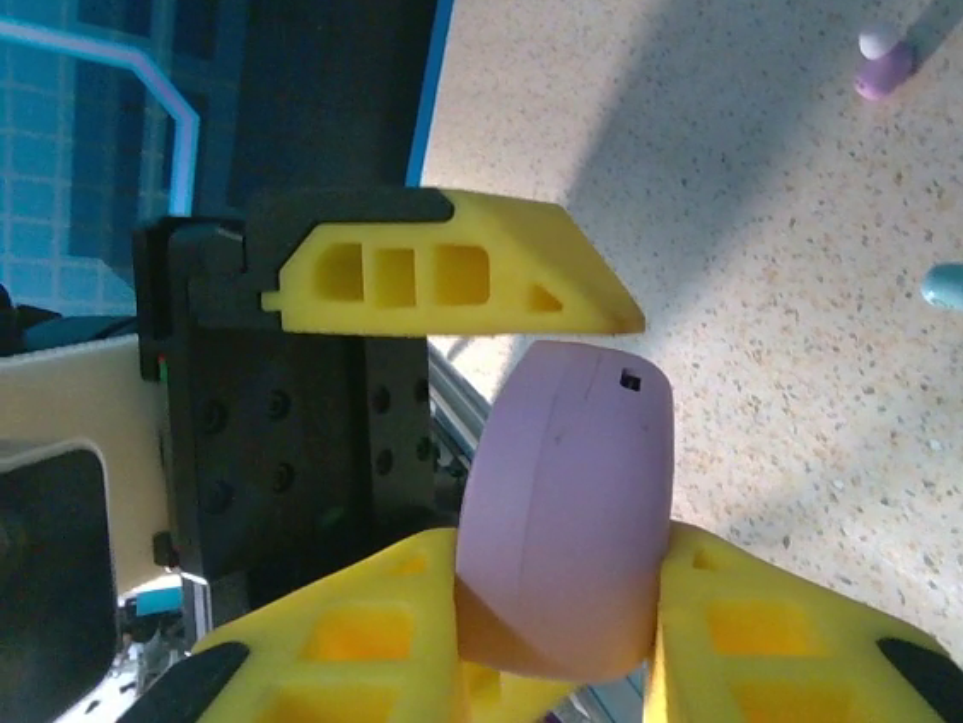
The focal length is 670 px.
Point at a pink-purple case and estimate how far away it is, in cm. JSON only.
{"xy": [572, 501], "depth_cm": 7.7}
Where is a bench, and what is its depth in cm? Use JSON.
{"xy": [769, 332], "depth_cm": 28.7}
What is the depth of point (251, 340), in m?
0.137
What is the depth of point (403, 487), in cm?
17.1
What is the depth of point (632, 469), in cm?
8.1
